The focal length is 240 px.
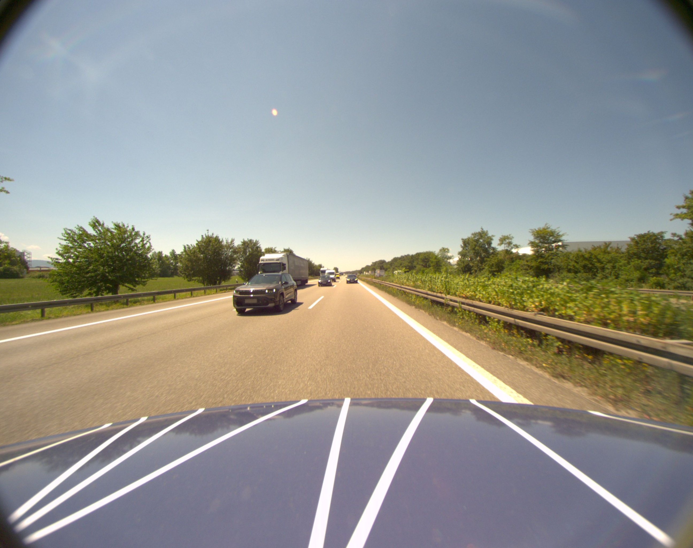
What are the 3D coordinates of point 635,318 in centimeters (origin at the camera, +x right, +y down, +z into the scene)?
(396, 56, 334)

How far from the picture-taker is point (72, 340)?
6.88 meters

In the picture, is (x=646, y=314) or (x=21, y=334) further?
(x=21, y=334)

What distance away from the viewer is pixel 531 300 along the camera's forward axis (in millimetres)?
4819

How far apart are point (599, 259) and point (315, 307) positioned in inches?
1200

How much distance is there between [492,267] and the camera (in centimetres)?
4332

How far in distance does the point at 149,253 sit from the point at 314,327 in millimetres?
23043

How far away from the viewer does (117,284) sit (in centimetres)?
1847

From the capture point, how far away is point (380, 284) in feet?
88.6

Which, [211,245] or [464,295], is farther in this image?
[211,245]

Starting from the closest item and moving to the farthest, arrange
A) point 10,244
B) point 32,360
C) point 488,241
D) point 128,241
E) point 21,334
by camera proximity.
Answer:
point 32,360 < point 21,334 < point 10,244 < point 128,241 < point 488,241

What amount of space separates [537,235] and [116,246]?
45211 millimetres

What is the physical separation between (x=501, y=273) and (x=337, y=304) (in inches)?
1575

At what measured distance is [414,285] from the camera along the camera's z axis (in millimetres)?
13006

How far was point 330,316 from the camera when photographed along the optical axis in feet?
31.4

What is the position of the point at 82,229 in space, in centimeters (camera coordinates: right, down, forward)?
(-1885, -330, 1728)

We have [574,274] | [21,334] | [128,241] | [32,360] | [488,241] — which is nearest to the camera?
[32,360]

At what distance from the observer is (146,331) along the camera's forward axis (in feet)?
25.8

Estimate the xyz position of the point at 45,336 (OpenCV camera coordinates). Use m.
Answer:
(-9.46, 1.85, 7.61)

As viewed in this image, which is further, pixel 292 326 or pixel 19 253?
pixel 19 253

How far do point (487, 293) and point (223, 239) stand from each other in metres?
33.8

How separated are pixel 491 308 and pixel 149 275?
26096mm

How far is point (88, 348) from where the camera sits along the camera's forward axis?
20.0 feet
